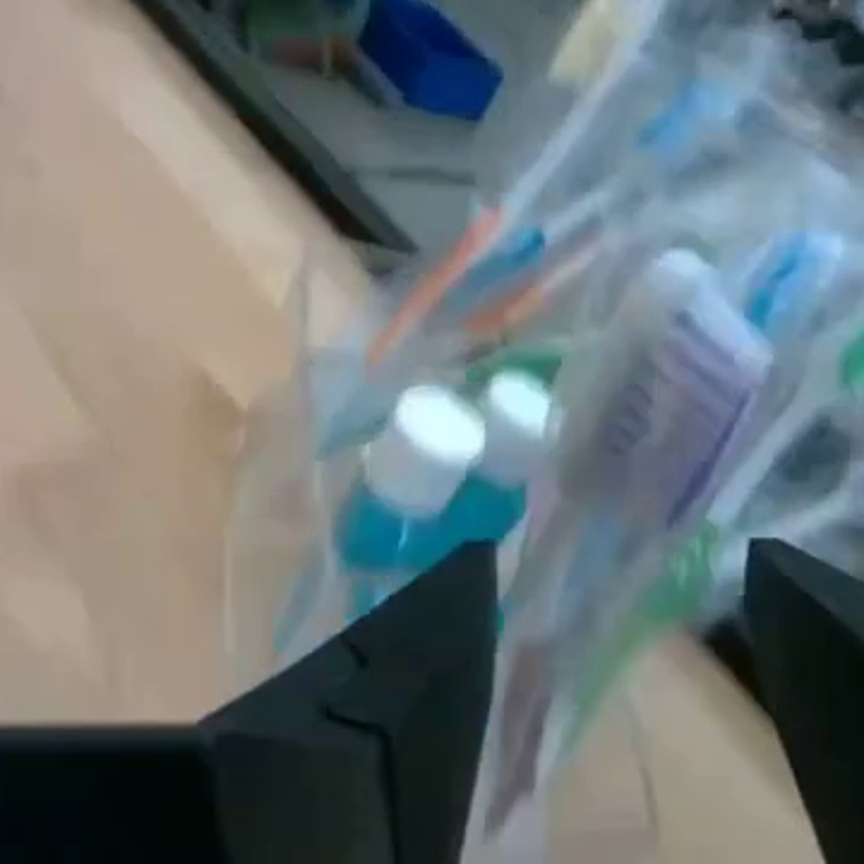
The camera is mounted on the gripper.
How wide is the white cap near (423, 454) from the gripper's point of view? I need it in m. Around 0.020 m.
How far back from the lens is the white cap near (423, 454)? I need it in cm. Around 17.2 cm.
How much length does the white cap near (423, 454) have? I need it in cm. Around 3.0 cm.
